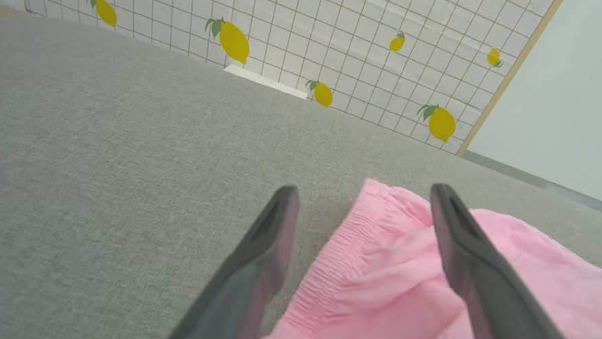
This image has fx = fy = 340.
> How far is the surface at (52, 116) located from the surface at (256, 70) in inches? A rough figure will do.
Roughly 27 inches in a straight line.
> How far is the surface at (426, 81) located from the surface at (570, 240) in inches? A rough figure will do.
Roughly 23 inches in a straight line.
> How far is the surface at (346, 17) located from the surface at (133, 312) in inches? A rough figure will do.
Roughly 30 inches in a straight line.
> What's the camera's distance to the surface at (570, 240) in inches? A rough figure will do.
12 inches from the camera.
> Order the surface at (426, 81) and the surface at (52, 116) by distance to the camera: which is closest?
Looks like the surface at (52, 116).
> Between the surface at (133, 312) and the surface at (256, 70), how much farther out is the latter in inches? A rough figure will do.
29 inches behind.
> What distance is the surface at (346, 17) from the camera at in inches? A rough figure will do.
Approximately 31 inches.
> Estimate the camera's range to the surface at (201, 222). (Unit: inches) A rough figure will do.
Approximately 8 inches.
